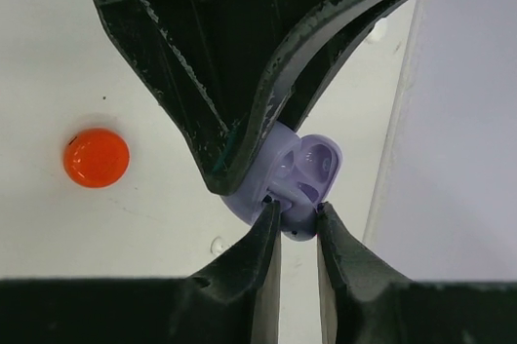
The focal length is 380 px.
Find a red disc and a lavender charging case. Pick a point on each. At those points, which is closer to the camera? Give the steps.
Red disc: pixel (96, 160), depth ≈ 29.7 cm
Lavender charging case: pixel (293, 171), depth ≈ 14.9 cm
Depths: 14.9 < 29.7
Closer to the camera: lavender charging case
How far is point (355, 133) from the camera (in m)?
0.657
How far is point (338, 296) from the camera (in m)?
0.067
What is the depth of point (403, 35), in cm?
68.6
